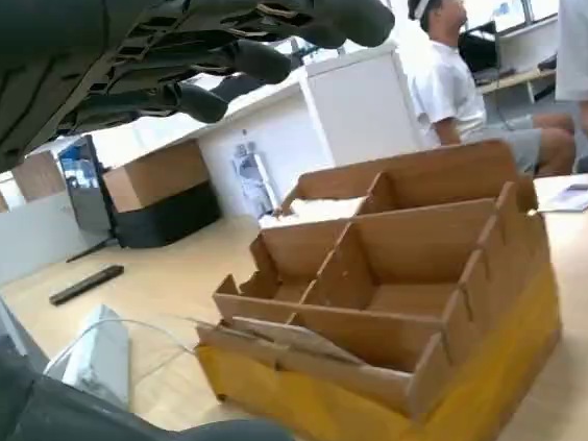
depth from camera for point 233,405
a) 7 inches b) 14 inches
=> b) 14 inches
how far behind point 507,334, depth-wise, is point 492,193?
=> 2 inches.
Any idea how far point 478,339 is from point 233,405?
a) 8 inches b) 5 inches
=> a) 8 inches
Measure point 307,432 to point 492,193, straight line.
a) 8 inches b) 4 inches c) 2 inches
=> a) 8 inches
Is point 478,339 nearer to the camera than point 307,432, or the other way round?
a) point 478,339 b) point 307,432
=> a) point 478,339
